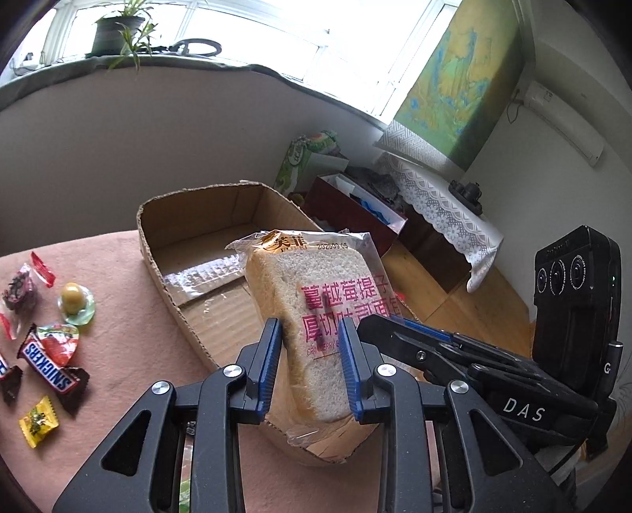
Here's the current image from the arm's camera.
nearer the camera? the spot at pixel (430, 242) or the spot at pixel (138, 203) The spot at pixel (138, 203)
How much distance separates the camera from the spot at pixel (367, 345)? About 9.6 centimeters
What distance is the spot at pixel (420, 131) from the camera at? About 104.1 centimeters
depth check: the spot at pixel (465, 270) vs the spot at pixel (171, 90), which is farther The spot at pixel (465, 270)
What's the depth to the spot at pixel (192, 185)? About 67.5 centimeters
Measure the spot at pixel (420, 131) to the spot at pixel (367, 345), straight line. About 130.5 centimeters
